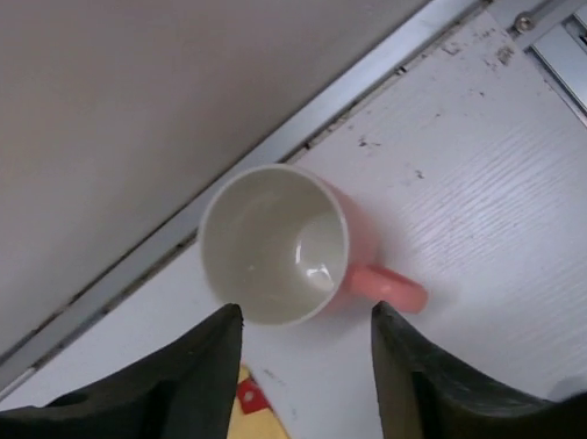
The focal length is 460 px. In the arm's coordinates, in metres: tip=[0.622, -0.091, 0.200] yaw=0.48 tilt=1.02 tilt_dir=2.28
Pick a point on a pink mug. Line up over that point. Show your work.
Pink mug: at (290, 247)
Where the gripper would land: (402, 306)
Error right in the image ≈ -0.075 m
Error up in the image ≈ 0.041 m
Image right, in the arm's axes = (cos(yaw), sin(yaw)) = (cos(0.48), sin(0.48)) = (0.887, 0.462)
Image up, in the arm's axes = (-sin(yaw), cos(yaw)) = (-0.462, 0.887)
Move = error right · image right + error up · image up = -0.075 · (0.887, 0.462) + 0.041 · (-0.462, 0.887) = (-0.085, 0.002) m
Goal = tip + move = (0.622, -0.091) + (-0.085, 0.002) = (0.537, -0.089) m
Length of the move = √((-0.085)² + 0.002²) = 0.085 m
Lined up already (within 0.02 m)? 0.085 ≥ 0.02, so no
